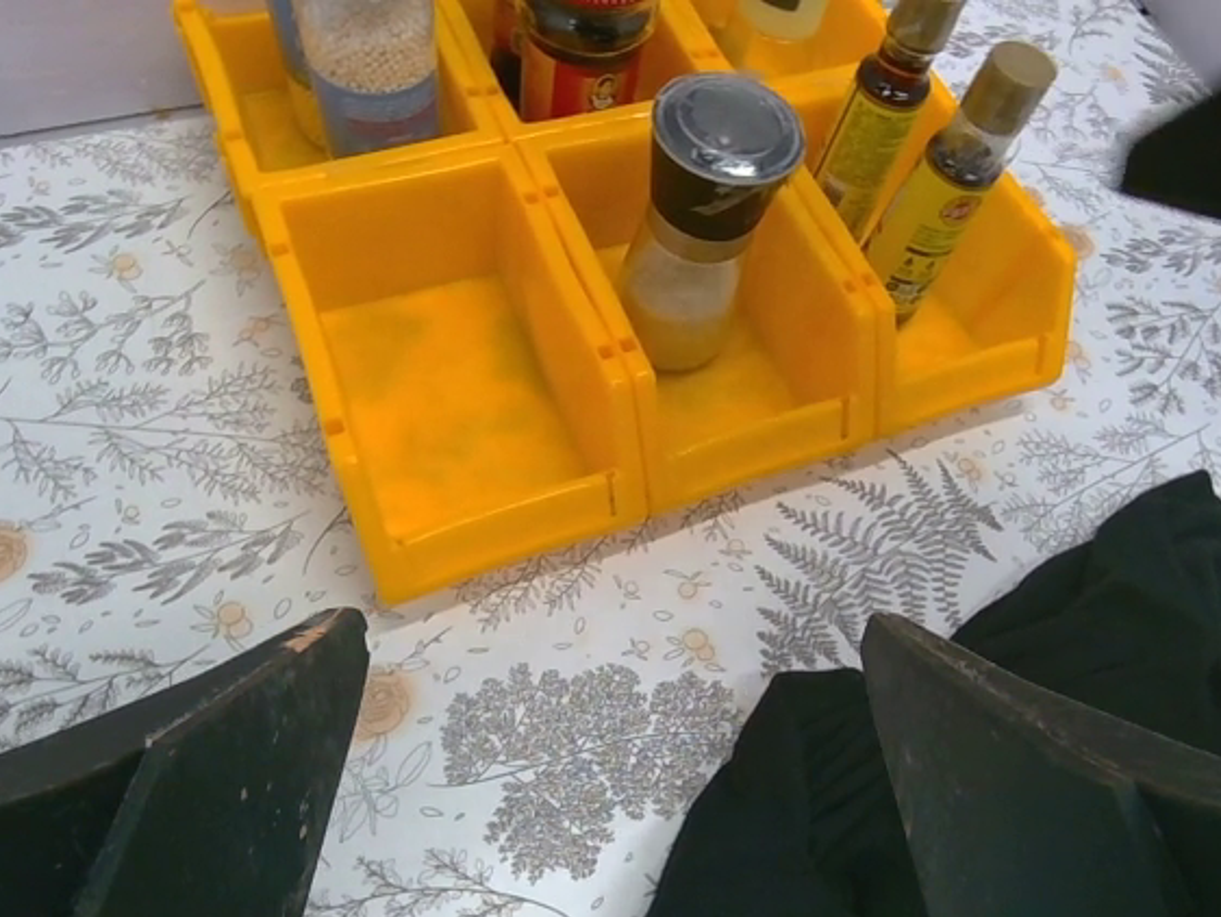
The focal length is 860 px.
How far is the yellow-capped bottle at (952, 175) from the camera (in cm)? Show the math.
Real span ≈ 3.2 cm
Edges: (924, 158), (983, 195)
Apparent span = sqrt((983 - 924)^2 + (195 - 158)^2) = 70 px
Depth = focal length * real span / apparent span = 860 * 3.2 / 70 = 39.3 cm
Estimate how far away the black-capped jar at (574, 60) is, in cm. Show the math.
Real span ≈ 5.5 cm
Edges: (522, 60), (637, 60)
Apparent span = 637 - 522 = 115 px
Depth = focal length * real span / apparent span = 860 * 5.5 / 115 = 41.1 cm
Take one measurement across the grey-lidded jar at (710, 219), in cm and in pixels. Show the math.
Real span ≈ 13.8 cm
Edges: (679, 370), (740, 74)
Apparent span = sqrt((740 - 679)^2 + (370 - 74)^2) = 302 px
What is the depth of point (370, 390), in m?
0.414
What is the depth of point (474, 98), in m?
0.401
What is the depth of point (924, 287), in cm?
44.4
